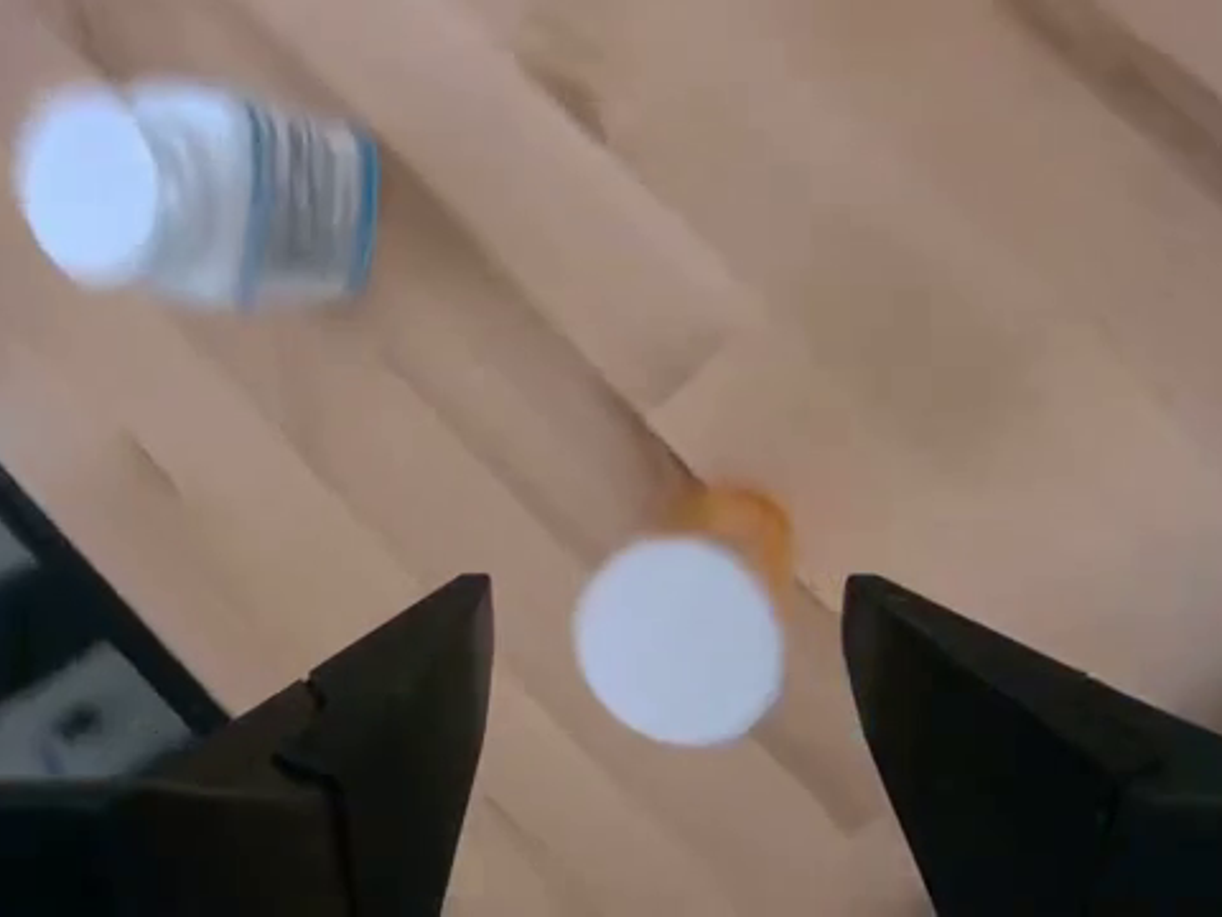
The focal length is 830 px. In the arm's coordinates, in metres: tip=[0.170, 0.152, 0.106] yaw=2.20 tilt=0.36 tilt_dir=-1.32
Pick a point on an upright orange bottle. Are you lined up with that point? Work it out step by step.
Upright orange bottle: pixel (683, 627)
Going straight down, the gripper lands at: (790, 433)
Gap right in the image ~ -0.013 m
Gap up in the image ~ -0.029 m
Image right, in the arm's axes = (cos(yaw), sin(yaw)) = (cos(2.20), sin(2.20)) = (-0.589, 0.808)
Image up, in the arm's axes = (-sin(yaw), cos(yaw)) = (-0.808, -0.589)
Move = gap right * image right + gap up * image up = -0.013 * (-0.589, 0.808) + (-0.029) * (-0.808, -0.589) = (0.031, 0.007) m
Target = tip + move = (0.170, 0.152) + (0.031, 0.007) = (0.201, 0.159) m
Distance to move = sqrt(0.031**2 + 0.007**2) = 0.032 m
Lined up (within 0.02 m)? 0.032 >= 0.02, so no
